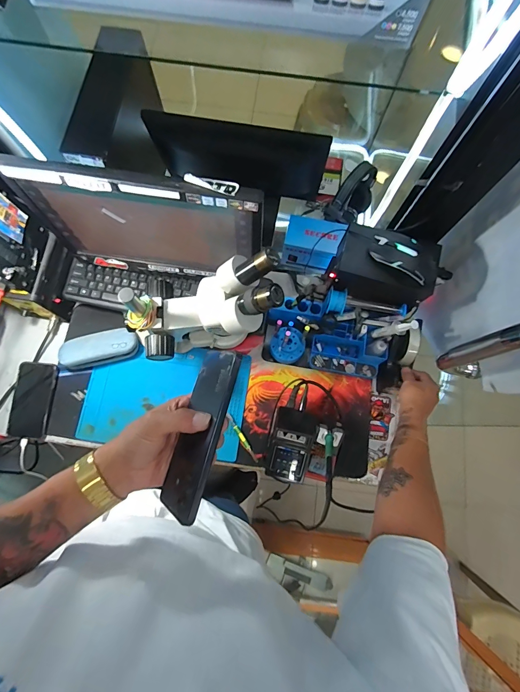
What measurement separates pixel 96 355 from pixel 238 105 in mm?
1618

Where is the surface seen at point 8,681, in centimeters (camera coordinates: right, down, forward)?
(-15.0, 20.1, 20.4)

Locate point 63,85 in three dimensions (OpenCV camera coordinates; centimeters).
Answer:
(-48.2, -64.1, 84.0)

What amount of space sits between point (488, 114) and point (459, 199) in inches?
4.75

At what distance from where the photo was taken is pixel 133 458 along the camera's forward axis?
33.2cm

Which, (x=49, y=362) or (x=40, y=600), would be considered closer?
(x=40, y=600)

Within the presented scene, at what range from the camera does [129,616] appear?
0.926 ft

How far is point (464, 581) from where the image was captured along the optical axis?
1.261 metres

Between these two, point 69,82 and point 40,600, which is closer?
point 40,600

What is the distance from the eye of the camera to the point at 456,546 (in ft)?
4.515

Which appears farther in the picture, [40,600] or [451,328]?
[451,328]

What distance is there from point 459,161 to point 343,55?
1053mm

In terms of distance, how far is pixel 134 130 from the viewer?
84.4 centimetres

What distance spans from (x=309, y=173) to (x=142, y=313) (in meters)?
0.596

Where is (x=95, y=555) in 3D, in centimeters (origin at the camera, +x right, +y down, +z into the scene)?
(-16.5, 21.1, 34.3)

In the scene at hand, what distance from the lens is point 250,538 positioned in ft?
1.930

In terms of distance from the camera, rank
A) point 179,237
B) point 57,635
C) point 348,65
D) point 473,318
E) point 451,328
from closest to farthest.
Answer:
point 57,635 < point 473,318 < point 451,328 < point 179,237 < point 348,65

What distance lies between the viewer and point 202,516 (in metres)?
0.553

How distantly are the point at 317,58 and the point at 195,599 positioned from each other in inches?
60.27

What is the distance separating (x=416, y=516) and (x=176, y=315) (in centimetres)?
46.3

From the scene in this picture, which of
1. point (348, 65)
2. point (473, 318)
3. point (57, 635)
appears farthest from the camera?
point (348, 65)

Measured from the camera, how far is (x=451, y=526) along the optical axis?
138.2 centimetres

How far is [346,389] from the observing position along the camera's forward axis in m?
0.748
